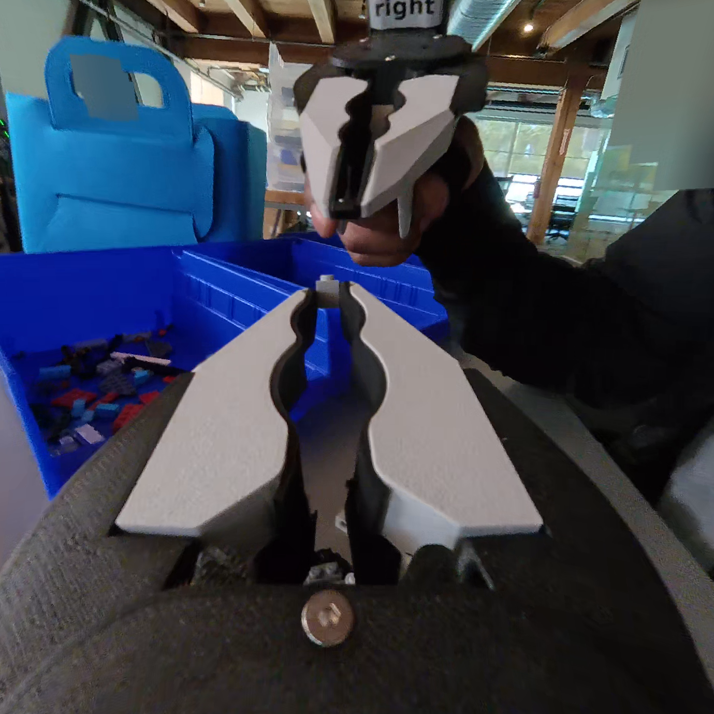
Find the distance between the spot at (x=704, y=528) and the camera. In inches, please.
12.6in.
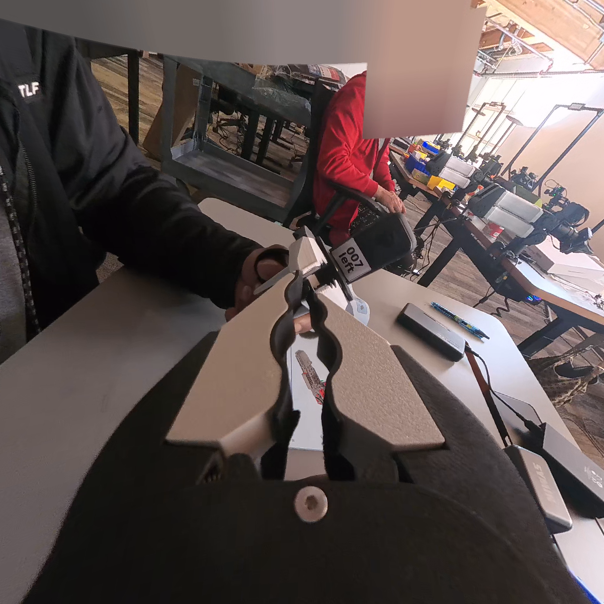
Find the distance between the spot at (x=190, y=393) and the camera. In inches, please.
3.0in.
